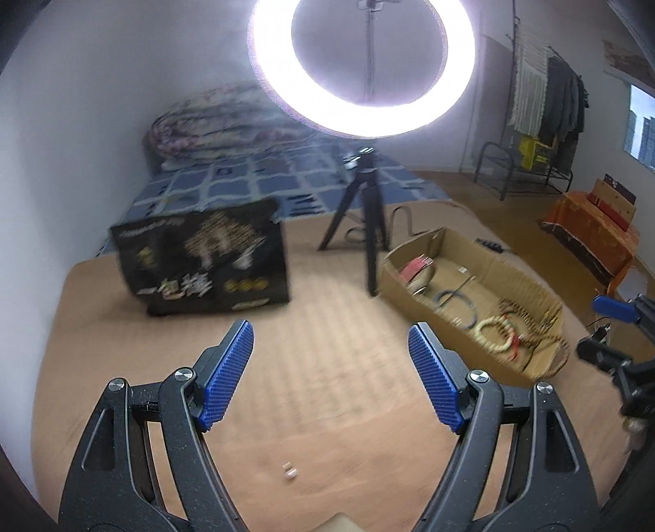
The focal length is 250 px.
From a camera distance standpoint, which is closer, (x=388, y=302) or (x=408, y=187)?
(x=388, y=302)

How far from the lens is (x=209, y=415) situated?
0.208 feet

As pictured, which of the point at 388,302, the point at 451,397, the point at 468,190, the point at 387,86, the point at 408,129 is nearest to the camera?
the point at 451,397

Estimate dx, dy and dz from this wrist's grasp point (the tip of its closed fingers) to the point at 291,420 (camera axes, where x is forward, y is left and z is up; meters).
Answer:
(0.087, 0.037, -0.131)

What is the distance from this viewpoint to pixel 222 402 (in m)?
0.075

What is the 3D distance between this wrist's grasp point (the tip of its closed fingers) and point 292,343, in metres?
0.183

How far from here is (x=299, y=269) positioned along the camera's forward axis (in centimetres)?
40.2

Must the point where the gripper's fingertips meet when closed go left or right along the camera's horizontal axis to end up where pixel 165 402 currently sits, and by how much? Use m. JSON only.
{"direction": "left", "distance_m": 0.050}

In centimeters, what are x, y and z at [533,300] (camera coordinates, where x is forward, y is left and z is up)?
(29.3, -32.1, -6.6)

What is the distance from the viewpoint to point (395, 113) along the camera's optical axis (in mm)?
259

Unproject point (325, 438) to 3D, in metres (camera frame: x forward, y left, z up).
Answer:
(0.203, 0.003, -0.178)

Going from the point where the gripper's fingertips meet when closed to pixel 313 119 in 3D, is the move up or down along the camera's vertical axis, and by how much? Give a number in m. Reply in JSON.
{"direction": "up", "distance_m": 0.189}

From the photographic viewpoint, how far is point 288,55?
7.90 inches

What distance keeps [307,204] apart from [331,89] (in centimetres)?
37.8

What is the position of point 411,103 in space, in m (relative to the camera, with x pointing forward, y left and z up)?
(0.249, -0.100, 0.186)

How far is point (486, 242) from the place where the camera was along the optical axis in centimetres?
46.1

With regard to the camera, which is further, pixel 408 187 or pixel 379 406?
pixel 408 187

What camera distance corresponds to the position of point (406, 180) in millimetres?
769

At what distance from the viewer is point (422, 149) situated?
172.9 centimetres

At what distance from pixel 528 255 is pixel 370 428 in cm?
130.6

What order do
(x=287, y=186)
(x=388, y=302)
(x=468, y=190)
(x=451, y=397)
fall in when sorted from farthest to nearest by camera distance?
1. (x=468, y=190)
2. (x=287, y=186)
3. (x=388, y=302)
4. (x=451, y=397)

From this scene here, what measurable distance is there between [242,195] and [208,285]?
40.6cm

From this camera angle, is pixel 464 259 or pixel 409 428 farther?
pixel 464 259

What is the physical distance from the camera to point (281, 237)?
0.966 ft

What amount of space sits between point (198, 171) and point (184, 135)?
0.175m

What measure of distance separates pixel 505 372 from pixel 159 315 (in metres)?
0.457

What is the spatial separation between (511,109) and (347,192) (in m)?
1.865
